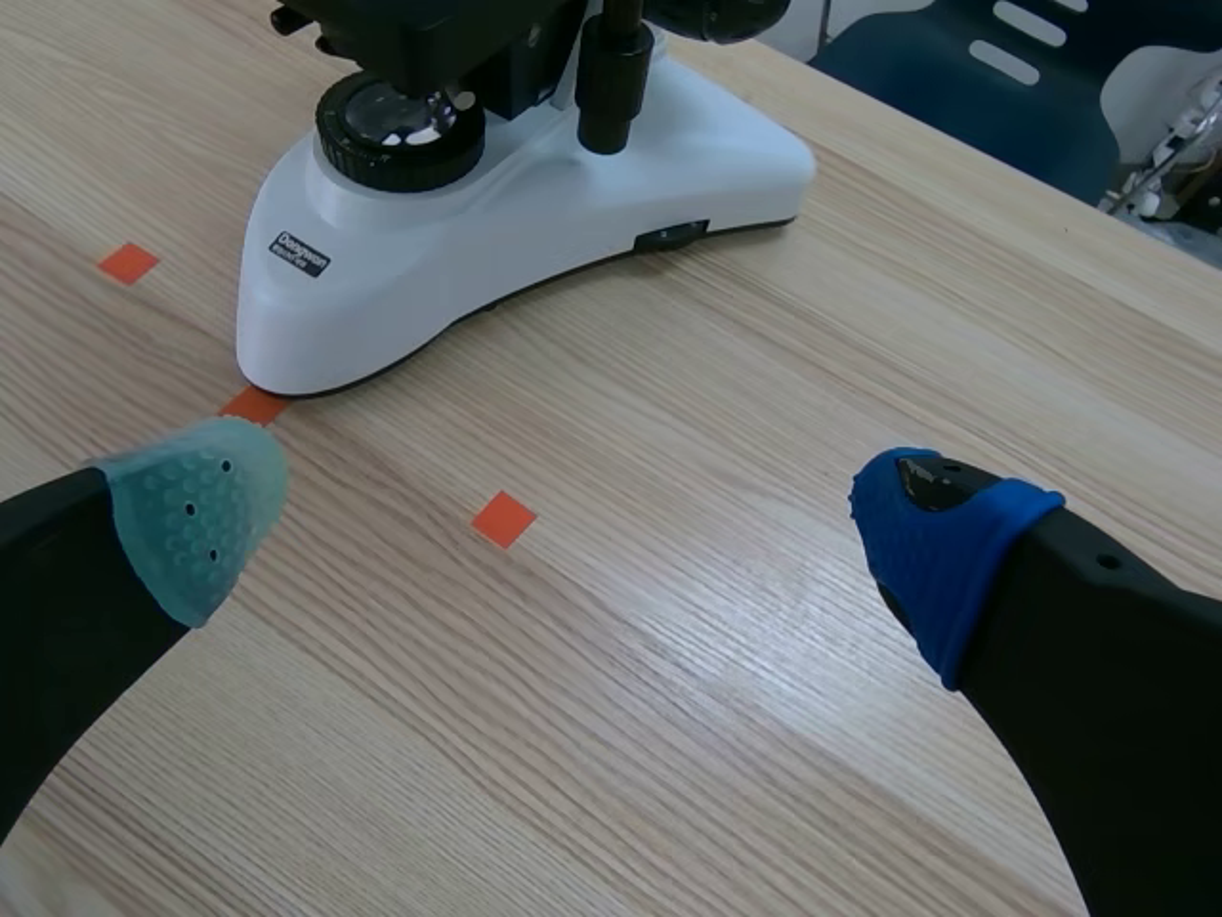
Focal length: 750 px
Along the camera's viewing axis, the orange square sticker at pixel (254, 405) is 31 centimetres out.
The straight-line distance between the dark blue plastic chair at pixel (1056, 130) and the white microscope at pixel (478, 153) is 101 centimetres.
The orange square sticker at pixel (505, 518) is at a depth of 31 centimetres.
